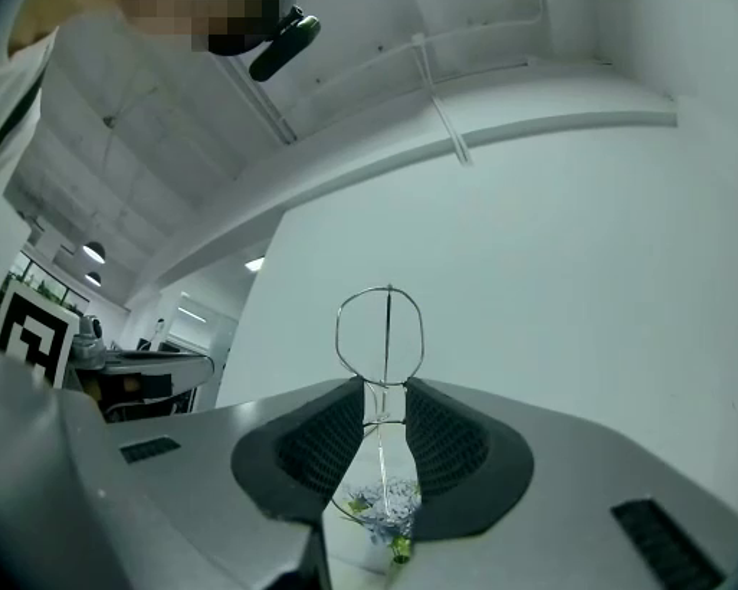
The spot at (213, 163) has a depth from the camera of 2.21 metres.
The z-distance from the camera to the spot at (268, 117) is 1.65 metres.
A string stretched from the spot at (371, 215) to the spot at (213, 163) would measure 2.81 metres.
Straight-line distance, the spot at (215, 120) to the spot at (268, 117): 0.91 metres.
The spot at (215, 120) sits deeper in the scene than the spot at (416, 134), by 0.93 metres.
